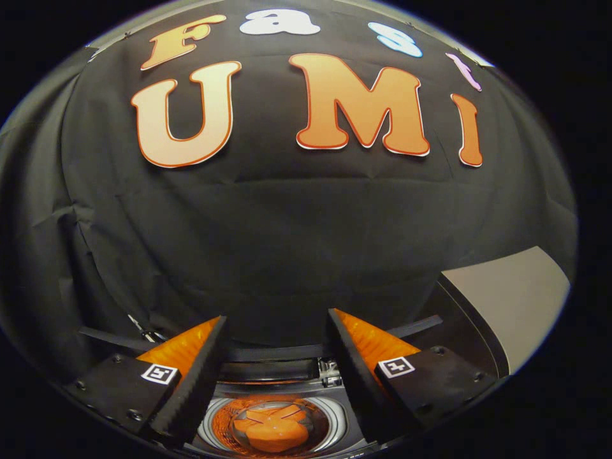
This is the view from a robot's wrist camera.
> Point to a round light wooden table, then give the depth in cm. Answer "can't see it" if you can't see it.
can't see it
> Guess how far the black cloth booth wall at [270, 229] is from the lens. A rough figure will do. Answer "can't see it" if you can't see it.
about 51 centimetres
